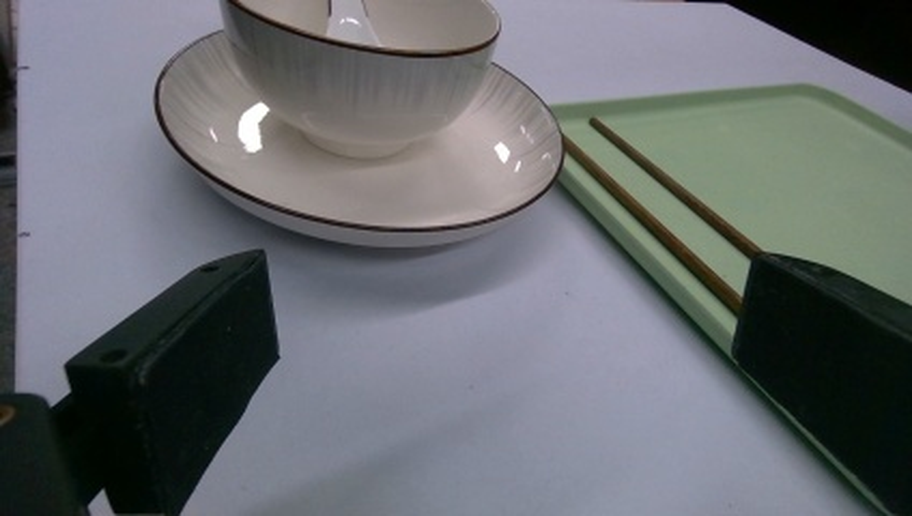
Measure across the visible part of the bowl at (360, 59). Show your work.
True size ≈ 9.1 cm
Edge pixels: (250, 79), (482, 79)
Size in the image = 482 - 250 = 232 px
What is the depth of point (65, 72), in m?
0.242
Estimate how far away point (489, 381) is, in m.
0.166
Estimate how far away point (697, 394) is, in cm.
18.0
